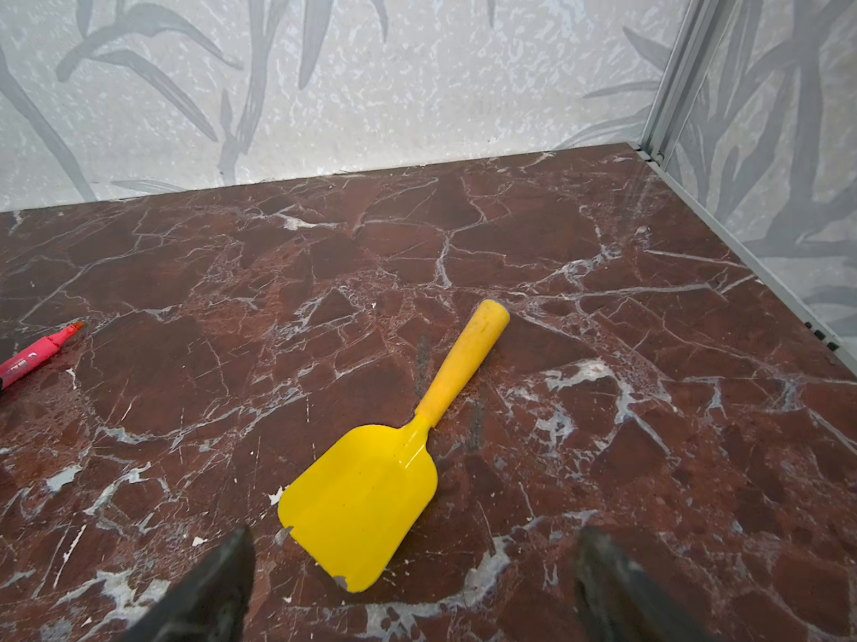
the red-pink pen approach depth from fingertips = 0.221 meters
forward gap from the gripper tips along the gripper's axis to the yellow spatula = 0.090 meters
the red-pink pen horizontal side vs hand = Left
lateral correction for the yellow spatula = Left
